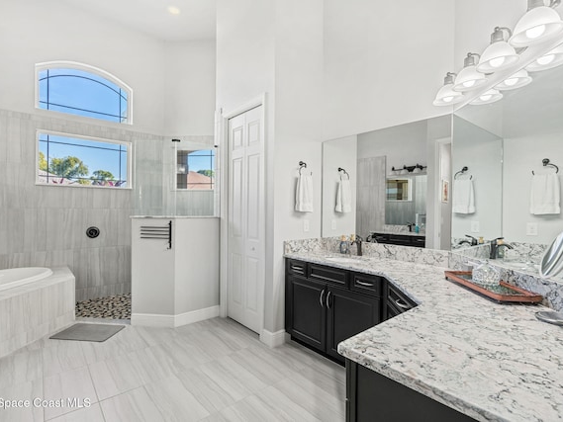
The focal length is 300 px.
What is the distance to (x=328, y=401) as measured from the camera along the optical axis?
218cm

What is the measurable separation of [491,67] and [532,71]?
21cm

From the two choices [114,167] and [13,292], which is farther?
[114,167]

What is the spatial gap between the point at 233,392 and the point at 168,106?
472 centimetres

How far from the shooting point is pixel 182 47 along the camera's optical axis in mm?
5233

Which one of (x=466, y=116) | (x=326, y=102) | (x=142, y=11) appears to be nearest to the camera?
(x=466, y=116)

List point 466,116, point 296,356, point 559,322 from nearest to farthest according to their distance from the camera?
point 559,322
point 466,116
point 296,356

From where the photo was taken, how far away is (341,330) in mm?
2574

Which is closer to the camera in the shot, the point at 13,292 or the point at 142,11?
the point at 13,292

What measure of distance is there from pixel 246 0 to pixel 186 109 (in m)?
2.29

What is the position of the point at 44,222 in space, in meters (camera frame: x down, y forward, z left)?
(0.17, 4.16, 3.37)

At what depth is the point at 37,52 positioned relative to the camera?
4.06 meters

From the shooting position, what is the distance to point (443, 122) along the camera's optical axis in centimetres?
252

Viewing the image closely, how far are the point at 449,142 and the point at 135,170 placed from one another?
3.42 meters

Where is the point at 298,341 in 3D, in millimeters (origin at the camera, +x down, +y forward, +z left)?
(1336, 3078, -169)

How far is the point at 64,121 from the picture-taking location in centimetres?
434

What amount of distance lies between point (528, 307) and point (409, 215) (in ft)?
4.35

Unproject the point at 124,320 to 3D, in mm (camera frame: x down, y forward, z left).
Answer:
(1367, 3683, 1960)

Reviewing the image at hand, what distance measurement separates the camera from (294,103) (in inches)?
125

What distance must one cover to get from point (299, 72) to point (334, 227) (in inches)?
67.8

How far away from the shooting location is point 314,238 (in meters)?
3.34

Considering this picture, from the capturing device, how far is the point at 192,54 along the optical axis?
17.1ft

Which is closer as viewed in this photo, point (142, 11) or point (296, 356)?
point (296, 356)
